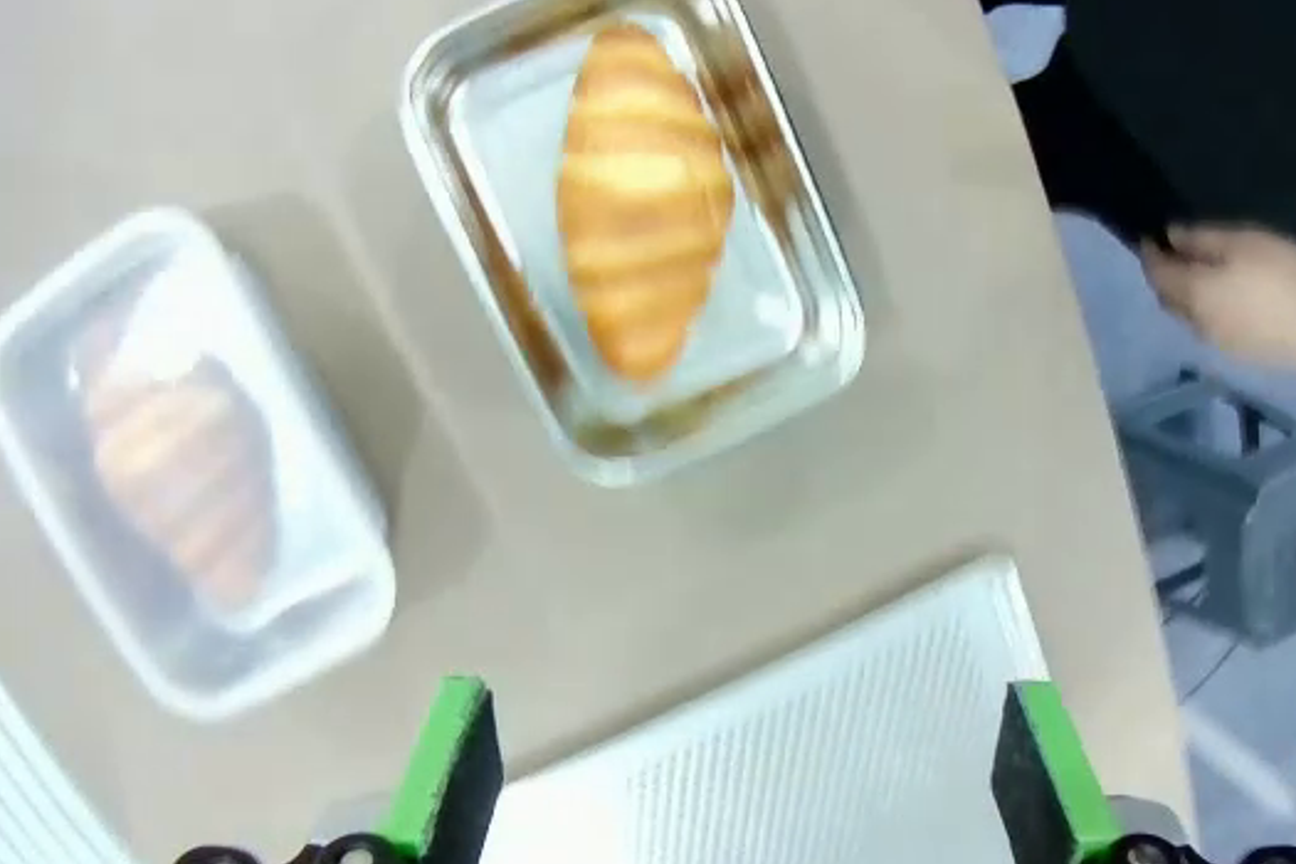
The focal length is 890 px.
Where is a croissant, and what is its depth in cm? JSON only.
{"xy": [640, 196], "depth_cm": 31.3}
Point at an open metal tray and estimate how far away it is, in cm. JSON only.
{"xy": [796, 332], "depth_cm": 38.5}
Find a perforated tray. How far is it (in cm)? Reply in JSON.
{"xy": [771, 828], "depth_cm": 45.3}
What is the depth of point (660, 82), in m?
0.315
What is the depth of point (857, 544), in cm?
42.3
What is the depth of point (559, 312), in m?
0.365
